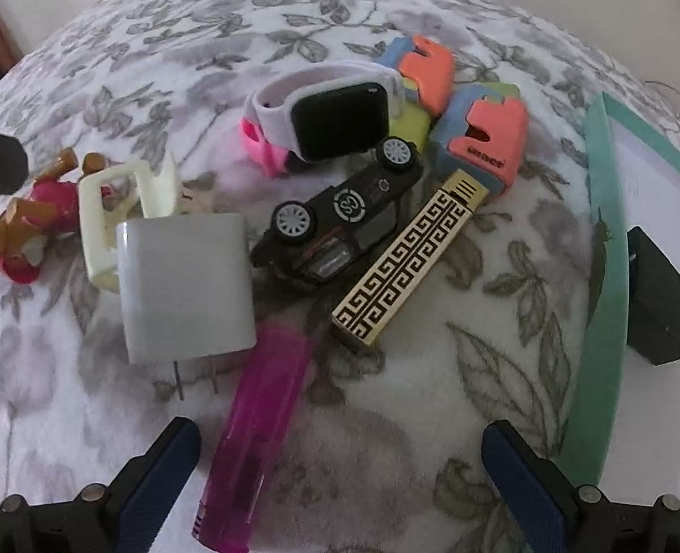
**Question:** Please tell me the depth of pixel [306, 50] as seen from the camera.
[A] 37.4 cm
[B] 72.7 cm
[C] 19.3 cm
**Answer:** C

**Question:** I'm trying to figure out if pixel [206, 491] or pixel [515, 272] is closer to the camera. Which?
[A] pixel [206, 491]
[B] pixel [515, 272]
**Answer:** A

**Question:** Of the two, pixel [338, 196] and pixel [379, 52], which is closest to the camera?
[A] pixel [379, 52]
[B] pixel [338, 196]
**Answer:** B

**Question:** How far away from the viewer does pixel [444, 337] sit?
[A] 11.7 cm
[B] 22.6 cm
**Answer:** A

**Question:** I need to know: is pixel [159, 405] over 8 cm from the camera?
[A] Yes
[B] No
**Answer:** A

**Question:** how far away is pixel [444, 337] from pixel [338, 196]
[A] 6.1 cm
[B] 3.7 cm
**Answer:** A

